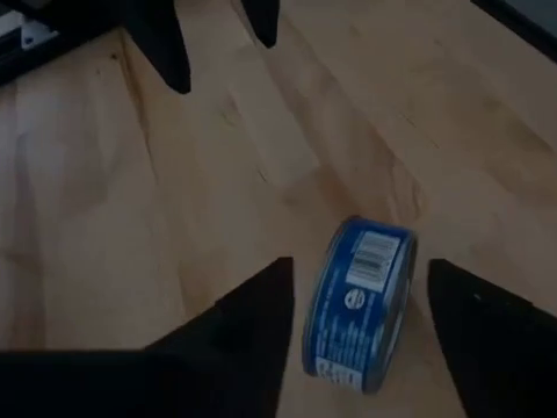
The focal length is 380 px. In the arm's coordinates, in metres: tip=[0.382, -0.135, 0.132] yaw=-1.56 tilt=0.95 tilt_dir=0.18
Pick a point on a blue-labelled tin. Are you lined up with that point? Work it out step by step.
Blue-labelled tin: pixel (357, 307)
Going straight down, the gripper lands at: (384, 318)
Gap right in the image ≈ -0.010 m
Gap up in the image ≈ 0.004 m
Image right, in the arm's axes = (cos(yaw), sin(yaw)) = (cos(-1.56), sin(-1.56)) = (0.011, -1.000)
Image up, in the arm's axes = (-sin(yaw), cos(yaw)) = (1.000, 0.011)
Move = gap right × image right + gap up × image up = -0.010 × (0.011, -1.000) + 0.004 × (1.000, 0.011) = (0.004, 0.010) m
Goal = tip + move = (0.382, -0.135) + (0.004, 0.010) = (0.386, -0.125) m
Length of the move = √(0.004² + 0.010²) = 0.011 m
Lined up (within 0.02 m)? 0.011 < 0.02, so yes
